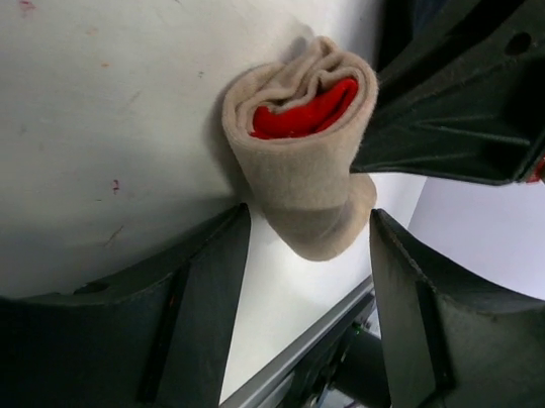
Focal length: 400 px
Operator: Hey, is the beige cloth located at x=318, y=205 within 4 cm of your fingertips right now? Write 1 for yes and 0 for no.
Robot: 1
